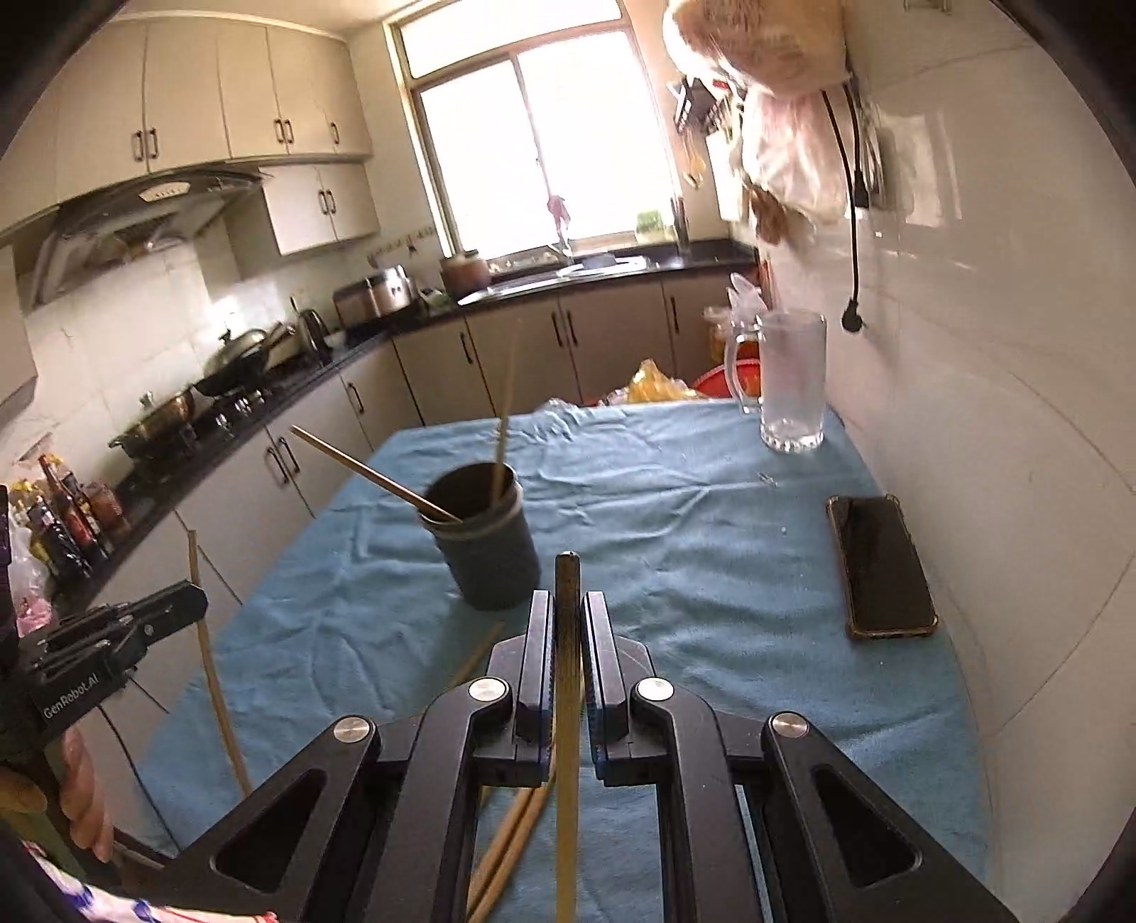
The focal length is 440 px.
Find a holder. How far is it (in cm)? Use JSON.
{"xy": [483, 547], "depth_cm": 31.6}
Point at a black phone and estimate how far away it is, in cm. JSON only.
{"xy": [881, 564], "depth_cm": 28.1}
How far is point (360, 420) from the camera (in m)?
1.459
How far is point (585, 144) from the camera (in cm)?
153.2
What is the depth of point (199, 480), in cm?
82.1
